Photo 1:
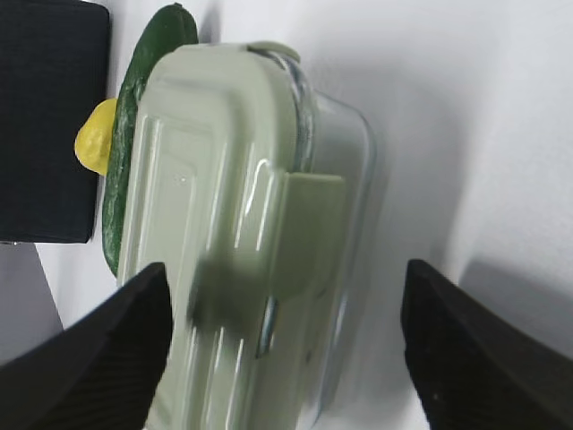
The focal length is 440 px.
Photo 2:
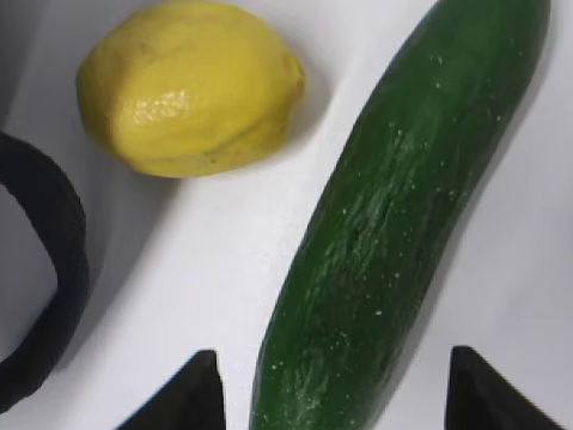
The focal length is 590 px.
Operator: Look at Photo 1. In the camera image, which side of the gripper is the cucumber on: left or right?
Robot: left
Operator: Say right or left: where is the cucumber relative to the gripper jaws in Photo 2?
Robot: right
